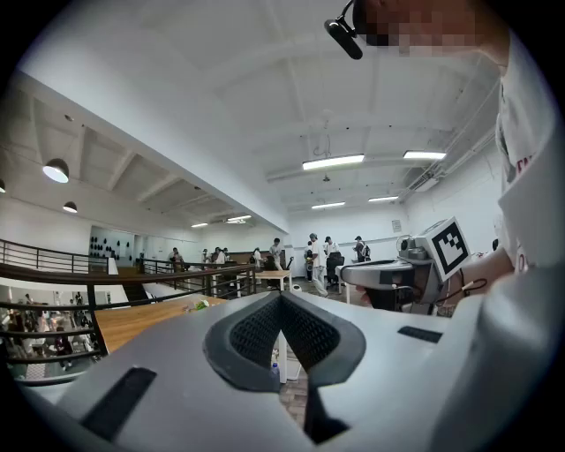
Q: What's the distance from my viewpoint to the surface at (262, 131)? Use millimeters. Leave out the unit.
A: 2340
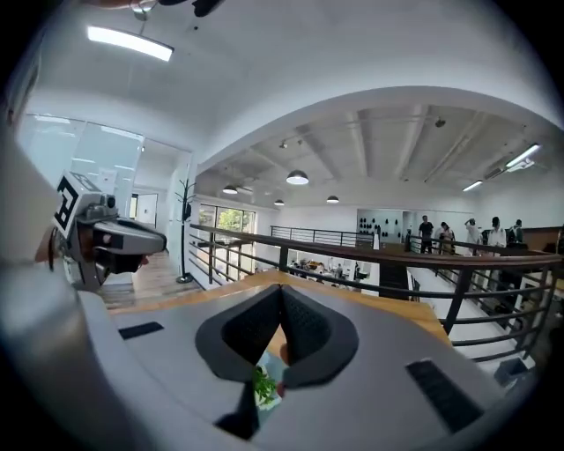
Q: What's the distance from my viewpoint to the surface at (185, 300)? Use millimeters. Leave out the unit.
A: 422
